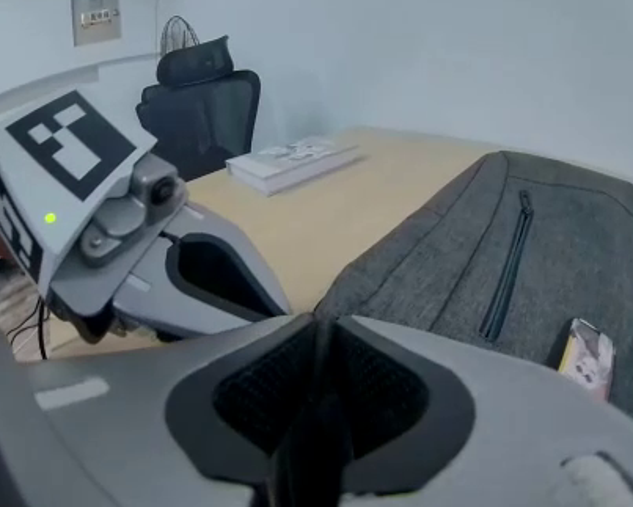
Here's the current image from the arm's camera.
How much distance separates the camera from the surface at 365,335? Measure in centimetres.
Close to 9.2 centimetres.

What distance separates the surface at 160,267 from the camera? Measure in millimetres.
Approximately 120 millimetres.

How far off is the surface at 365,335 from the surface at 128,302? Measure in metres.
Straight line: 0.110 metres.

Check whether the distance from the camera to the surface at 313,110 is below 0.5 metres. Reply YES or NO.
NO

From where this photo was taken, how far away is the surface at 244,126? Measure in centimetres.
Roughly 74.1 centimetres from the viewpoint.

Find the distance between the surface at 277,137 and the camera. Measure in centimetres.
It's roughly 118.1 centimetres from the lens.

